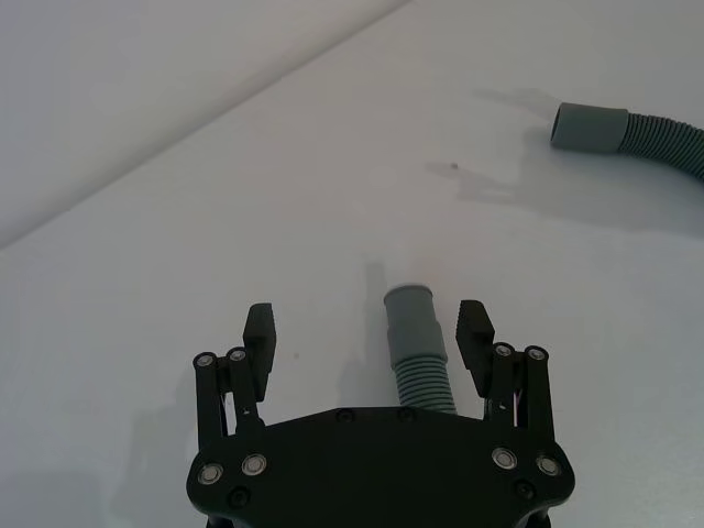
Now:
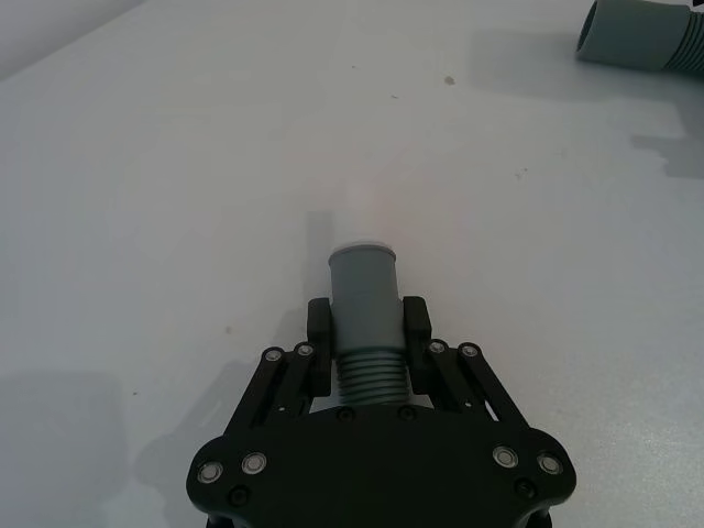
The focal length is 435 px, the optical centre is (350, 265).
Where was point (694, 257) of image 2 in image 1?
[643, 297]
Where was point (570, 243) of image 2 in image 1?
[546, 291]
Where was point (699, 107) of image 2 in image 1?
[642, 184]
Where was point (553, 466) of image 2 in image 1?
on the gripper
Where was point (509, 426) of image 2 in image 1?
on the gripper
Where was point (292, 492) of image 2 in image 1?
on the gripper
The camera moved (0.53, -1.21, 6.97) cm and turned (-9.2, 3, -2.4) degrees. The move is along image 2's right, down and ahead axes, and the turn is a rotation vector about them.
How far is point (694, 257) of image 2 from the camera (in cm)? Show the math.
Match in image 1: (643, 297)
Lens distortion: small
Without the rotation = (643, 297) rotated by (9.2, -3, 2.4) degrees = (611, 238)
Shift in x = 611 - 694 = -83 px
Pixels from centre = 611 - 350 = 261 px
Depth = (focal length * move right - pixels from centre * move ahead) / shift = (435 * 0.53 - 261 * 6.97) / (-83) = (230.55 - 1819.17) / (-83) = -1588.62 / (-83) = 19.1 cm
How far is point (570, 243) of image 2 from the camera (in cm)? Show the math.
Match in image 1: (546, 291)
Lens distortion: small
Without the rotation = (546, 291) rotated by (9.2, -3, 2.4) degrees = (520, 229)
Shift in x = 520 - 570 = -50 px
Pixels from centre = 520 - 350 = 170 px
Depth = (focal length * move right - pixels from centre * move ahead) / shift = (435 * 0.53 - 170 * 6.97) / (-50) = (230.55 - 1184.9) / (-50) = -954.35 / (-50) = 19.1 cm
